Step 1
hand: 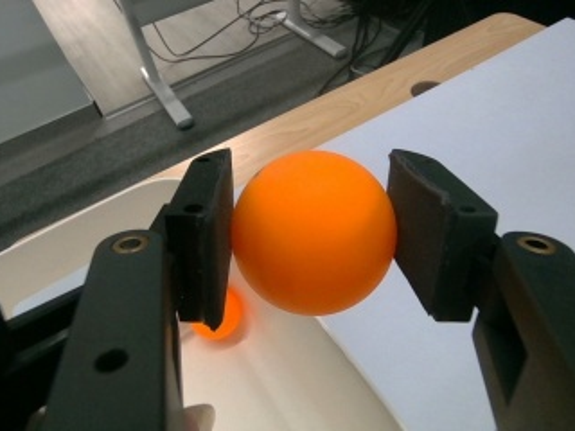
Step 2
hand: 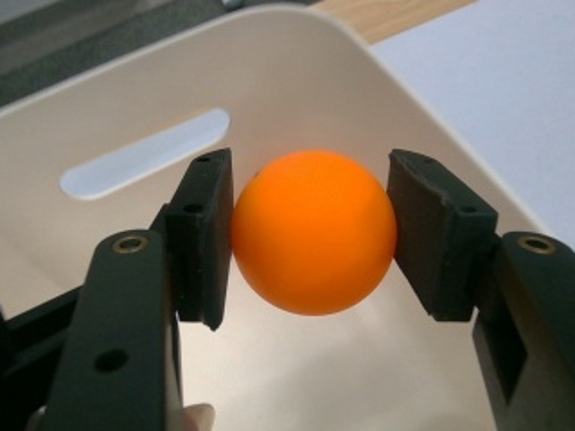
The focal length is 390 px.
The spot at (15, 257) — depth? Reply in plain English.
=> The depth is 17.8 cm.
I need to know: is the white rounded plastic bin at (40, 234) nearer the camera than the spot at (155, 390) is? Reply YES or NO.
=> NO.
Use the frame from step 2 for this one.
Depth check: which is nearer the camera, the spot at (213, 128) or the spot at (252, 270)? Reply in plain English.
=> That would be the spot at (252, 270).
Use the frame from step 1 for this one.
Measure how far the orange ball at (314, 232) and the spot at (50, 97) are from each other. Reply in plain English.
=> Roughly 185.3 cm.
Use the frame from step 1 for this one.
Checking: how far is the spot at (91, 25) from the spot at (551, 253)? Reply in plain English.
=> Looks like 284.4 cm.
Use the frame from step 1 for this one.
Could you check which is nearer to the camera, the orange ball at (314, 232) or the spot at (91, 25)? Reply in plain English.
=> That's the orange ball at (314, 232).
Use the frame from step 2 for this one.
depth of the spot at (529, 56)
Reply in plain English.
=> 31.6 cm from the camera.
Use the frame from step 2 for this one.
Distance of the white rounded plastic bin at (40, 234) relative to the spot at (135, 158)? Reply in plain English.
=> Just about 11.9 cm.
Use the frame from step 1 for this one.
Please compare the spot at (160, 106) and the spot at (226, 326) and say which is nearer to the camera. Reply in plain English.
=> Going with the spot at (226, 326).
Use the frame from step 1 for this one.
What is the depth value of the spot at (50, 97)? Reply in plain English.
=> 159.1 cm or so.
